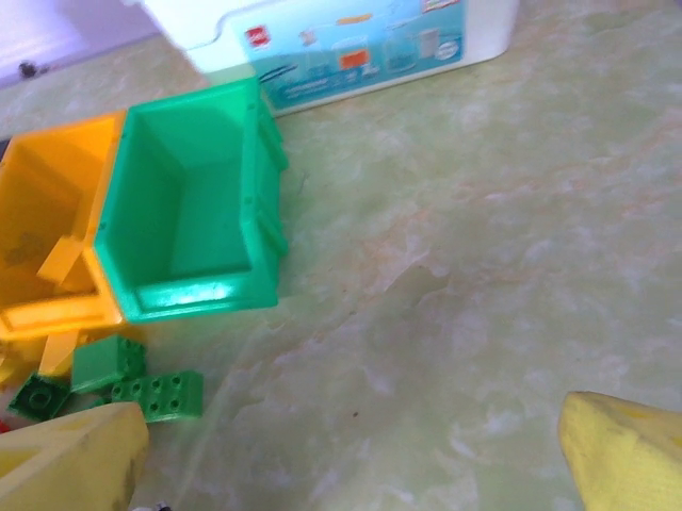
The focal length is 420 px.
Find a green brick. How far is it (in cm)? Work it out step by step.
Position in the image: (172, 396)
Endpoints: (156, 376), (161, 420)
Size in pixels = √((161 - 156)² + (420 - 376)²) = 44 px
Actual size ≈ 3.1 cm
Distance = focal length · actual size / size in pixels = 420 · 3.1 / 44 = 29.6 cm
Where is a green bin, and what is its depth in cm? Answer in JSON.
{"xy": [190, 244], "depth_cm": 37.1}
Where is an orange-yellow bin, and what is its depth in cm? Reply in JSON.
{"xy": [55, 170], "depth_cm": 40.3}
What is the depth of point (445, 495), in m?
0.248
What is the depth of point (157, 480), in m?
0.290
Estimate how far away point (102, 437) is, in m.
0.080
